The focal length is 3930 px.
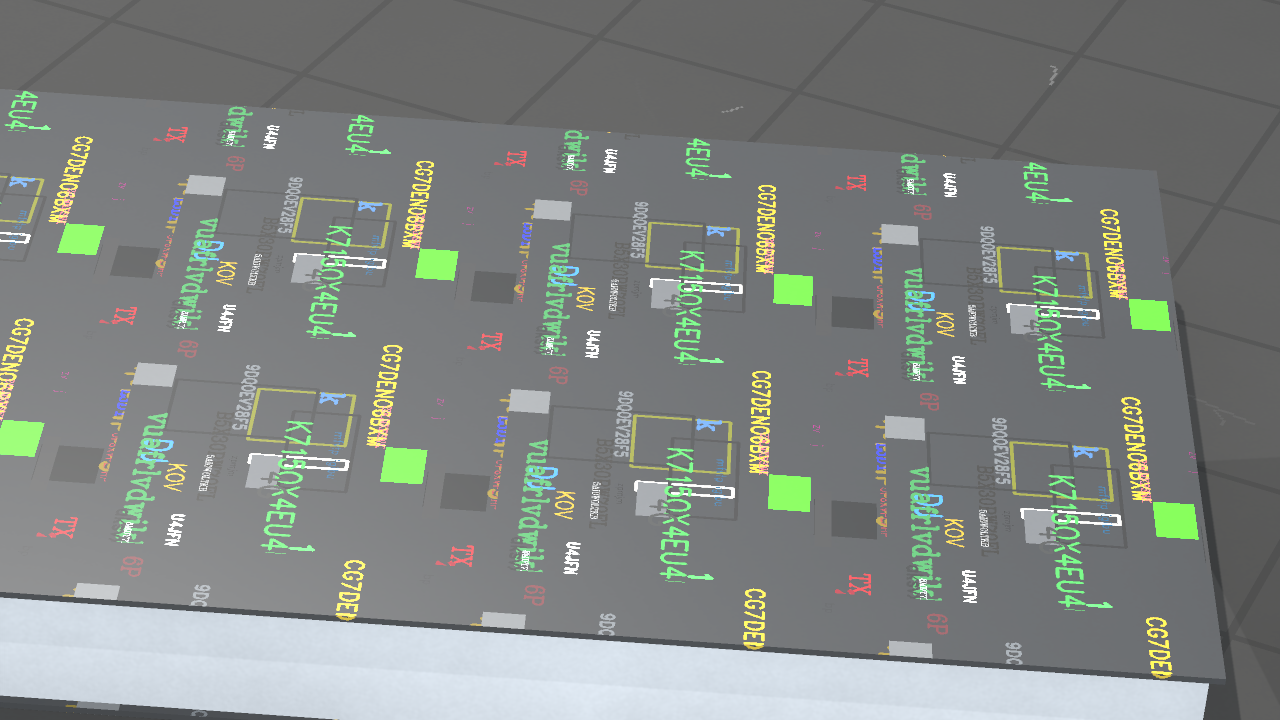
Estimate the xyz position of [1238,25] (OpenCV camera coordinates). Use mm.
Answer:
(117, -65, 767)

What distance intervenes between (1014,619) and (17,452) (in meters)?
0.150

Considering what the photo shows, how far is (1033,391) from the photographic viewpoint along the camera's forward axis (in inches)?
24.20

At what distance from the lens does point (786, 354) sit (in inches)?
24.39

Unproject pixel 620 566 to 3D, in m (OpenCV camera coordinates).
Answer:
(-0.003, 0.030, 0.569)

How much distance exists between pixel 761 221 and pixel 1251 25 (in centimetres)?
15.7

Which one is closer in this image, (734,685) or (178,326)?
(734,685)

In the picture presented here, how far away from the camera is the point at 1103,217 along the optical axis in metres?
0.661

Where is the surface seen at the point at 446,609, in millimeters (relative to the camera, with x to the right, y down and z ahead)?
(-27, 35, 558)

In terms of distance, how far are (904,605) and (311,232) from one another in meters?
0.132

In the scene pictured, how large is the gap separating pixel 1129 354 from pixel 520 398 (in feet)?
0.324

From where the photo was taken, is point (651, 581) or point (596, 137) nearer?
point (651, 581)

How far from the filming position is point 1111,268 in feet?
2.124

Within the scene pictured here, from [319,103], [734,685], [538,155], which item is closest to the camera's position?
[734,685]

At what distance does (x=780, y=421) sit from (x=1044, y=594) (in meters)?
0.056

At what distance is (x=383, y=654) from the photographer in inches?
22.07

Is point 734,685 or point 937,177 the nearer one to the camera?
point 734,685

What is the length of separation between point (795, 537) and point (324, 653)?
2.82 inches

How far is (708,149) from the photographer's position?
673 millimetres

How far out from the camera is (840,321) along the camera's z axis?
62.9cm

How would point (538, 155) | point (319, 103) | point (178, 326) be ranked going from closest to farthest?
point (178, 326) < point (538, 155) < point (319, 103)

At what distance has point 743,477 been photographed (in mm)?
590

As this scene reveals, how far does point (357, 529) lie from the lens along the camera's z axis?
0.573 meters
